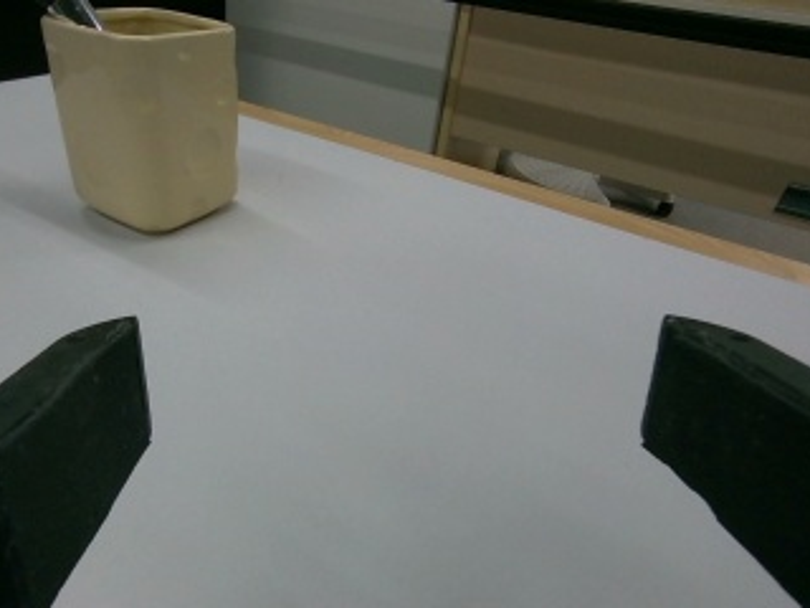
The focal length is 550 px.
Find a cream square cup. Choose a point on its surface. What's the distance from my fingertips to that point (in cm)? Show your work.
Where the fingertips would meet: pixel (391, 335), depth ≈ 11.2 cm
Cream square cup: pixel (145, 72), depth ≈ 27.0 cm
Ahead = object depth - fingertip depth = 27.0 - 11.2 = 15.8 cm
Right of the fingertips ≈ -10.9 cm
Down from the fingertips ≈ -12.1 cm
Total distance = √(ahead² + right² + down²) = √(15.8² + (-10.9)² + (-12.1)²) = 22.7 cm
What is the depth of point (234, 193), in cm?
35.6
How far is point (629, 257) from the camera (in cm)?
35.6
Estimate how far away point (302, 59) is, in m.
1.608
